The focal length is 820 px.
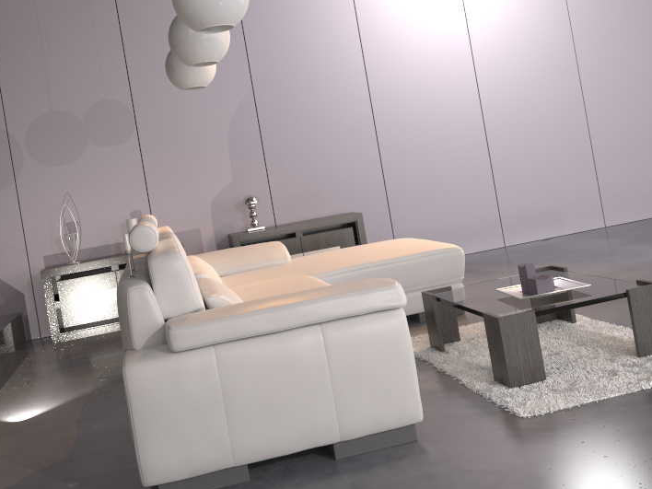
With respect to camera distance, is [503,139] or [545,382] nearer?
[545,382]

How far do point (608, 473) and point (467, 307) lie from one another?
1.26 meters

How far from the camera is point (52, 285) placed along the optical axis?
621 centimetres

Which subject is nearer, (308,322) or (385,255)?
(308,322)

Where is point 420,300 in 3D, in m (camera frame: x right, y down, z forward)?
(0.53, 0.31, 4.65)

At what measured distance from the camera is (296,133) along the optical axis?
22.6ft

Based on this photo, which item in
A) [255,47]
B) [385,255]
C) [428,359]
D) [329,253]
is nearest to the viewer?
[428,359]

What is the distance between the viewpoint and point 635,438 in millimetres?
2493

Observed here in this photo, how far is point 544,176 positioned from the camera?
7.37m

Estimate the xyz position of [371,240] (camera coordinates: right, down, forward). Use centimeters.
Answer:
(39, -3, 707)

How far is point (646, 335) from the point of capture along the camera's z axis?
3245 mm

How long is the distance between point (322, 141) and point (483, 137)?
1.46 metres

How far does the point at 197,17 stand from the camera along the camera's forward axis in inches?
121

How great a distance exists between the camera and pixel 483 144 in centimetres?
724

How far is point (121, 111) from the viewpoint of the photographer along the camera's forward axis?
658 cm

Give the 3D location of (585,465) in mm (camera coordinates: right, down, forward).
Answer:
(726, 615, 2365)

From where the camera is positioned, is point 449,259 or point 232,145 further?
point 232,145

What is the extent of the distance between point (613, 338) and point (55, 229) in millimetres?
4517

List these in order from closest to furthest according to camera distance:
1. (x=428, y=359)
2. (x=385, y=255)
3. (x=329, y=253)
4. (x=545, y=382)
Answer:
(x=545, y=382) < (x=428, y=359) < (x=385, y=255) < (x=329, y=253)

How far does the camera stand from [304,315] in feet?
8.70

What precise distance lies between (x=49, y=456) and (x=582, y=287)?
2247 mm

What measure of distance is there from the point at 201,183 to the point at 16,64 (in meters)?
1.75

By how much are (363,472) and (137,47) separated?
4.90 m
